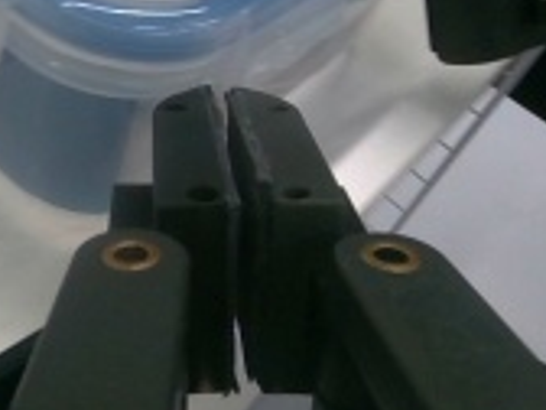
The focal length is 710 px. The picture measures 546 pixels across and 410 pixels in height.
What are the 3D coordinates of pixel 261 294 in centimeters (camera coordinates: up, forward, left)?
(-1.1, 8.8, 0.2)

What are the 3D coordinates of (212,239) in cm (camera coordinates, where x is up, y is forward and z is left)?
(-0.4, 8.7, 0.8)

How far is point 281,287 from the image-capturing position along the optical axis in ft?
0.289

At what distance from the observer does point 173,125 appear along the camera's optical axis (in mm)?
111

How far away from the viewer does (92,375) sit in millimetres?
60

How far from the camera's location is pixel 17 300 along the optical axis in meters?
0.313

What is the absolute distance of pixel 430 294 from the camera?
74mm

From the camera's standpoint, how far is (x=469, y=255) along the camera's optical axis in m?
0.455

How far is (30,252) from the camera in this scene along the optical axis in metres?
0.331

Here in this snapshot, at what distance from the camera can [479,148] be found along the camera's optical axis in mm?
528

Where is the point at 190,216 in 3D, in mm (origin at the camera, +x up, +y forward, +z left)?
(-1, 87, 10)

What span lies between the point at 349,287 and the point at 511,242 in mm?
425

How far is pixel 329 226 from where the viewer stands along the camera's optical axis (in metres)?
0.087
